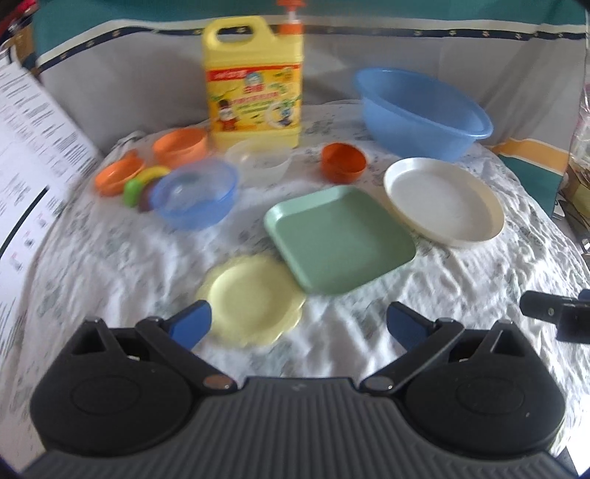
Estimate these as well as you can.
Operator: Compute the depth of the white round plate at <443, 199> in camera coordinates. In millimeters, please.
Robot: 363
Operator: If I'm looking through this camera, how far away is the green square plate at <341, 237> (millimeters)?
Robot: 309
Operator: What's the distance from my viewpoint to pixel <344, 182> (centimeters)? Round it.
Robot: 37
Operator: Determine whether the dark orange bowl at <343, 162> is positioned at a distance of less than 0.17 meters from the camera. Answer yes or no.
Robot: no
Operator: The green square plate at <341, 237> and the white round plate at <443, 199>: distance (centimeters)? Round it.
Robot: 18
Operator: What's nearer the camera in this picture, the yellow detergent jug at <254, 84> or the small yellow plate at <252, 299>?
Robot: small yellow plate
